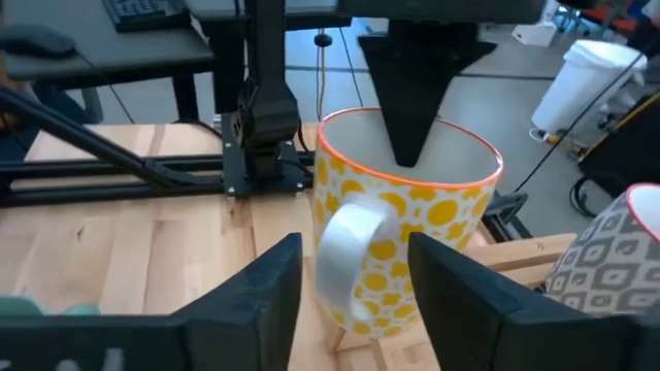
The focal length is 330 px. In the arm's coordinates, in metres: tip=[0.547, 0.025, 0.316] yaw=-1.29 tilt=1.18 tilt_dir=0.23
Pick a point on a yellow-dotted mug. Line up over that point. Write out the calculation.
Yellow-dotted mug: pixel (382, 200)
Where the gripper would land: (351, 269)
Gap right in the picture ≈ 0.011 m
Gap up in the picture ≈ 0.025 m
Picture right, in the arm's axes = (cos(yaw), sin(yaw)) = (cos(-1.29), sin(-1.29)) = (0.277, -0.961)
Picture up, in the arm's axes = (-sin(yaw), cos(yaw)) = (0.961, 0.277)
Move = gap right * picture right + gap up * picture up = 0.011 * (0.277, -0.961) + 0.025 * (0.961, 0.277) = (0.027, -0.004) m
Target = tip + move = (0.547, 0.025) + (0.027, -0.004) = (0.574, 0.021) m
Distance to move = sqrt(0.027^2 + (-0.004)^2) = 0.027 m
Lined up before the move (within 0.02 m)? 0.027 >= 0.02, so no
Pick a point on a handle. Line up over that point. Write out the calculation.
Handle: pixel (356, 222)
Where the gripper would land: (351, 269)
Gap right in the picture ≈ 0.002 m
Gap up in the picture ≈ 0.016 m
Picture right, in the arm's axes = (cos(yaw), sin(yaw)) = (cos(-1.29), sin(-1.29)) = (0.277, -0.961)
Picture up, in the arm's axes = (-sin(yaw), cos(yaw)) = (0.961, 0.277)
Move = gap right * picture right + gap up * picture up = 0.002 * (0.277, -0.961) + 0.016 * (0.961, 0.277) = (0.016, 0.003) m
Target = tip + move = (0.547, 0.025) + (0.016, 0.003) = (0.563, 0.028) m
Distance to move = sqrt(0.016^2 + 0.003^2) = 0.016 m
Lined up before the move (within 0.02 m)? 0.016 < 0.02, so yes
